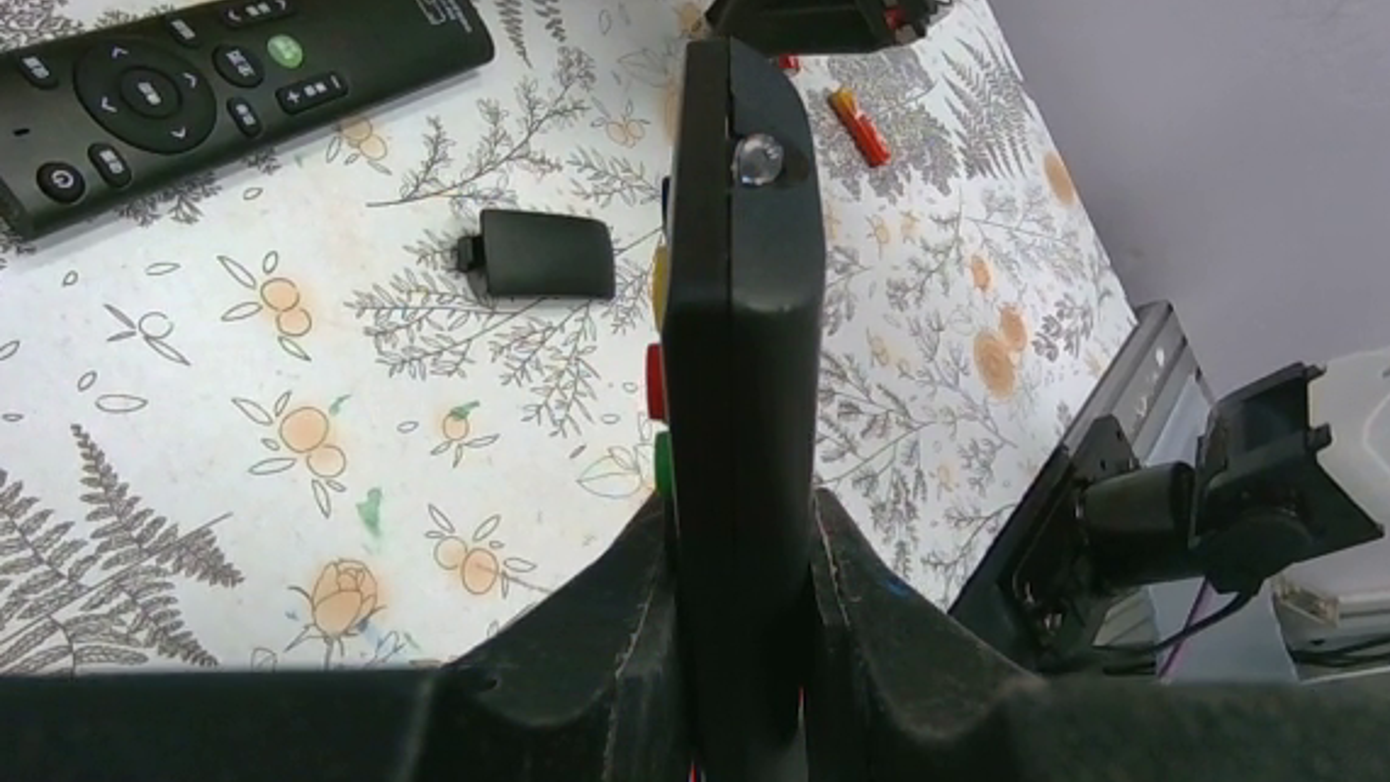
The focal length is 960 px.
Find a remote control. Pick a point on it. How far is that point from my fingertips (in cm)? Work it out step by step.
Where the fingertips would meet: pixel (751, 504), depth ≈ 14.9 cm
Remote control: pixel (115, 113), depth ≈ 21.7 cm
Ahead = object depth − fingertip depth = 21.7 − 14.9 = 6.8 cm
Right of the fingertips ≈ -14.7 cm
Down from the fingertips ≈ -8.1 cm
Straight-line distance = √(ahead² + right² + down²) = √(6.8² + (-14.7)² + (-8.1)²) = 18.1 cm
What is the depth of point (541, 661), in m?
0.078
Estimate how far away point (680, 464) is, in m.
0.083
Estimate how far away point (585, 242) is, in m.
0.318
